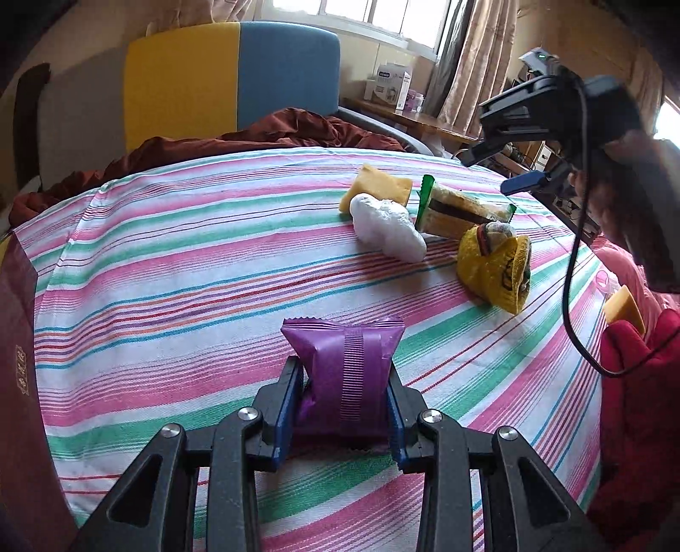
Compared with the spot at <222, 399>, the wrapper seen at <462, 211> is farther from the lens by 3.9 inches.
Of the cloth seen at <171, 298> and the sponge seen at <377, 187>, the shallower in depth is the cloth.
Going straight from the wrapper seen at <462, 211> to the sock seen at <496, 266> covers 2.6 inches.
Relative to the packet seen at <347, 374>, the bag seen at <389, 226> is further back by 3.2 inches.
